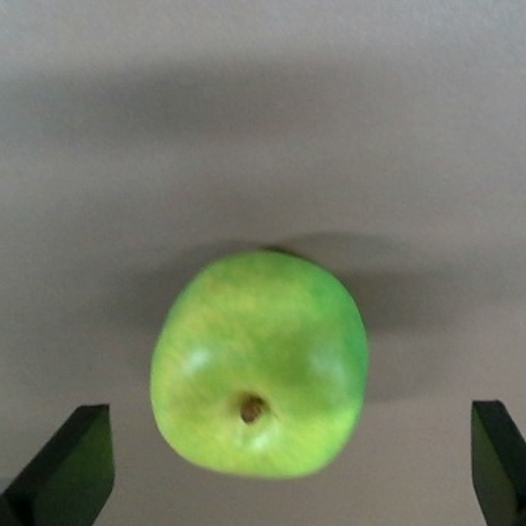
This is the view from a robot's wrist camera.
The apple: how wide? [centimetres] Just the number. 7.3
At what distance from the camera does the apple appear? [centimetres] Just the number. 19.5
